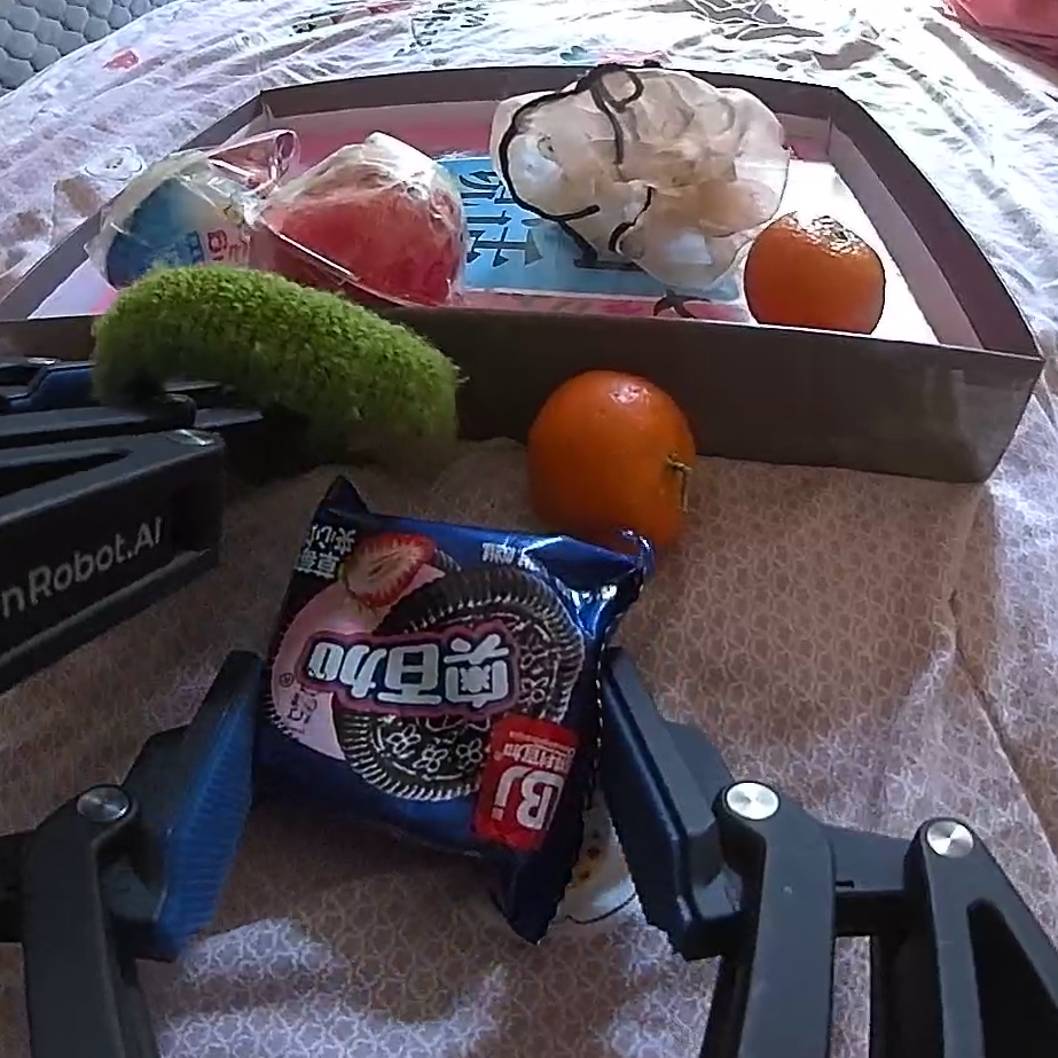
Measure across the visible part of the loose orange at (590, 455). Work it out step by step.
True size ≈ 3.2 cm
Edge pixels: (527, 445), (691, 472)
Apparent size = √((691 − 527)² + (472 − 445)²) = 166 px
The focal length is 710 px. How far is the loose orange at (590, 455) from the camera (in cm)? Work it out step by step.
Depth = focal length × true size ÷ apparent size = 710 × 3.2 ÷ 166 = 13.7 cm
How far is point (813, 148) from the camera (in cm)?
26.6
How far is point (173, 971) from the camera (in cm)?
9.3
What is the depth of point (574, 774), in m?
0.10
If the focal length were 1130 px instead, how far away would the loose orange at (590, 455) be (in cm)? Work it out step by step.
Depth = focal length × true size ÷ apparent size = 1130 × 3.2 ÷ 166 = 21.8 cm
